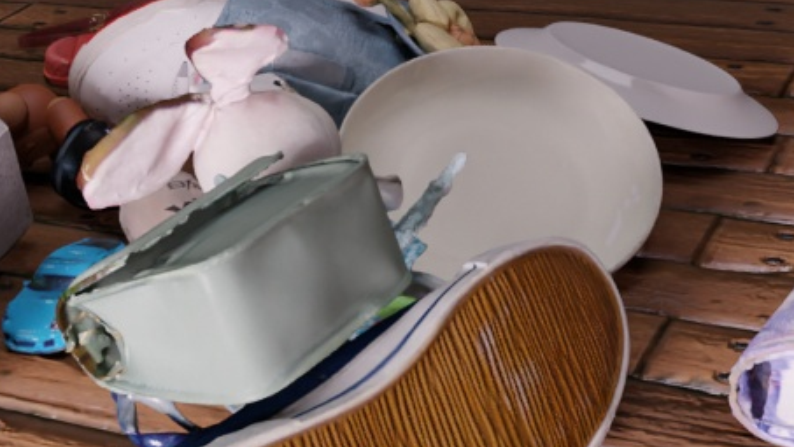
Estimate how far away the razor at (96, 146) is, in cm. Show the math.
Edge pixels: (135, 110), (75, 208)
Physical size across the line of sight ≈ 7.1 cm
Apparent size = sqrt((135 - 75)^2 + (208 - 110)^2) = 115 px
Focal length ≈ 1610 px
Distance from the camera = focal length * physical size / apparent size = 1610 * 7.1 / 115 = 99.4 cm
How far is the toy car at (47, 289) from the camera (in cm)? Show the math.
Edge pixels: (85, 238), (21, 353)
Physical size across the line of sight ≈ 7.3 cm
Apparent size = sqrt((85 - 21)^2 + (353 - 238)^2) = 132 px
Distance from the camera = focal length * physical size / apparent size = 1610 * 7.3 / 132 = 89.0 cm
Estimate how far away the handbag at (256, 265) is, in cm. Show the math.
Edge pixels: (85, 371), (377, 178)
Physical size across the line of sight ≈ 14.8 cm
Apparent size = sqrt((377 - 85)^2 + (371 - 178)^2) = 350 px
Distance from the camera = focal length * physical size / apparent size = 1610 * 14.8 / 350 = 68.1 cm
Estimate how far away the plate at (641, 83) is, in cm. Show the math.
Edge pixels: (515, 28), (770, 136)
Physical size across the line of sight ≈ 18.0 cm
Apparent size = sqrt((770 - 515)^2 + (136 - 28)^2) = 277 px
Distance from the camera = focal length * physical size / apparent size = 1610 * 18.0 / 277 = 104.6 cm
